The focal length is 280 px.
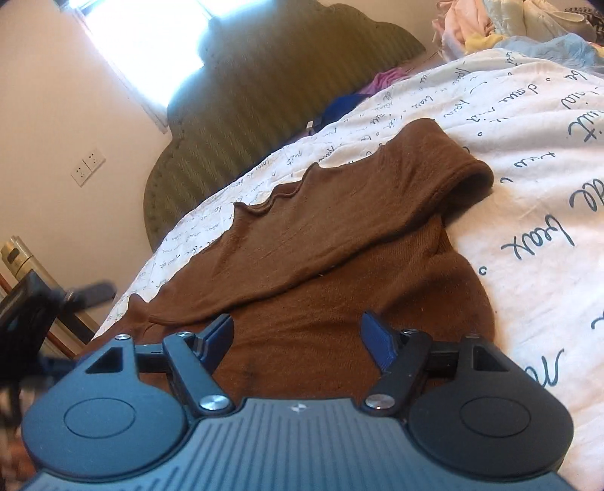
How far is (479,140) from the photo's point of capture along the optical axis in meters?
0.181

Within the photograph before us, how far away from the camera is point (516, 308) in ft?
0.304

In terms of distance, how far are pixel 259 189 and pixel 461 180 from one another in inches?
17.06

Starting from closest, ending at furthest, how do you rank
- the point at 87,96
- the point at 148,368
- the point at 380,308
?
the point at 148,368
the point at 380,308
the point at 87,96

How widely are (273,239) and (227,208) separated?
315 millimetres

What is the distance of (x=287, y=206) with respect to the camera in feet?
1.236

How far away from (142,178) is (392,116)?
3.559 ft

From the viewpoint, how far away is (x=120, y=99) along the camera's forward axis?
963 mm

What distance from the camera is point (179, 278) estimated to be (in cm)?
42.9

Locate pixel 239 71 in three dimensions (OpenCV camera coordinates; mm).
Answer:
(-289, -859, 1092)

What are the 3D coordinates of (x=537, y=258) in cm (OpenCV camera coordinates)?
(10.9, 0.1, 9.7)

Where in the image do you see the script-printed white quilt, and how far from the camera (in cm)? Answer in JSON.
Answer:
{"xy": [529, 159], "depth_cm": 13.1}

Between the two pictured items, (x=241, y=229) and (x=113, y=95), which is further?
(x=113, y=95)

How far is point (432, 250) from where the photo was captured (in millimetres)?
142

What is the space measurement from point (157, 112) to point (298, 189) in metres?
1.077

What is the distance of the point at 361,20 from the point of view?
4.160 feet

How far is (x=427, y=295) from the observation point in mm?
127

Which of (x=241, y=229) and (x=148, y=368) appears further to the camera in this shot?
(x=241, y=229)
